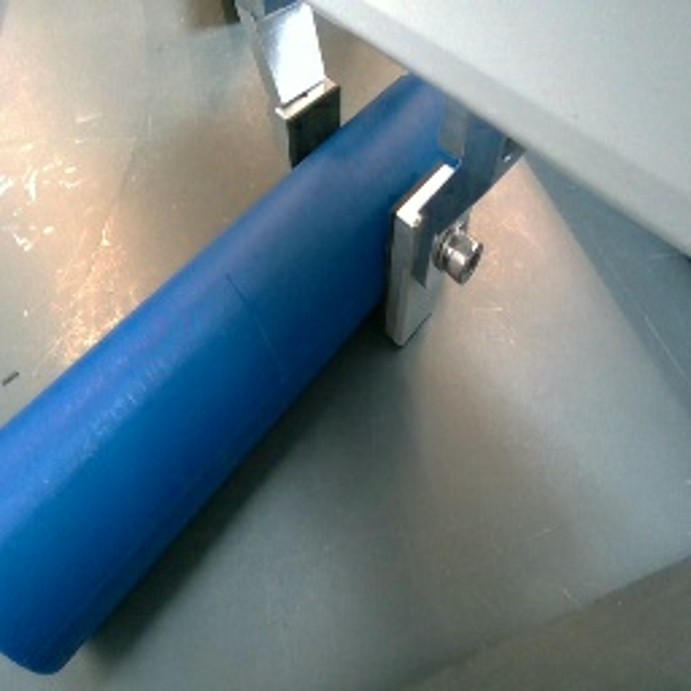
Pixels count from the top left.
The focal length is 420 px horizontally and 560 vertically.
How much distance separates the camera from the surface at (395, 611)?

Around 105 millimetres.

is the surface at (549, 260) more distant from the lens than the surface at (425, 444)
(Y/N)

Y.

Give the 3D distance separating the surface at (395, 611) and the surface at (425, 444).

Around 36 millimetres.

